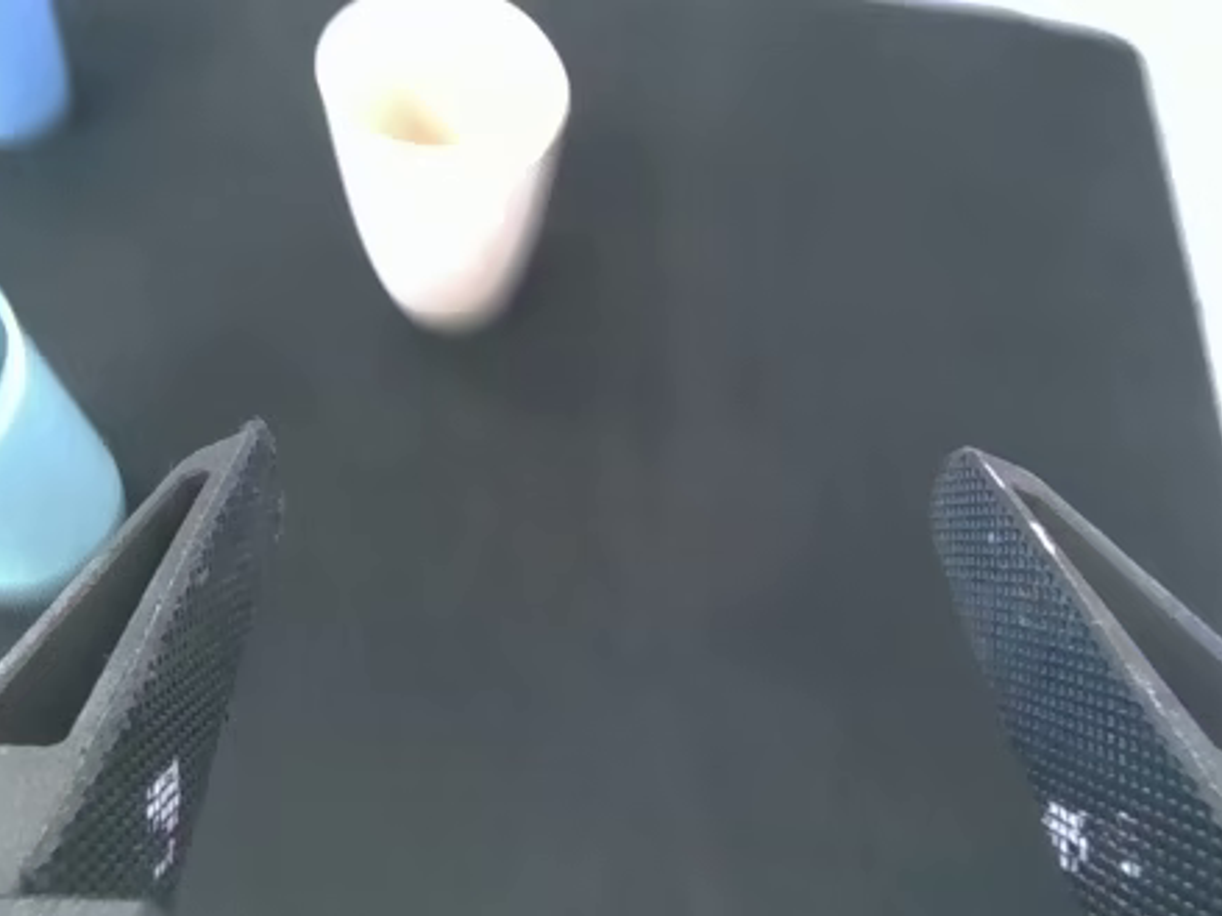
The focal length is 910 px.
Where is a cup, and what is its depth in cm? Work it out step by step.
Location: (441, 70)
Edges: (340, 167), (552, 167)
Size in pixels = 552 - 340 = 212 px
Physical size ≈ 7.0 cm
Depth = focal length × physical size / size in pixels = 910 × 7.0 / 212 = 30.0 cm
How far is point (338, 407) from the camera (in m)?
0.354
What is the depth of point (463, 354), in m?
0.369
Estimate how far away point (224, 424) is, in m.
0.346
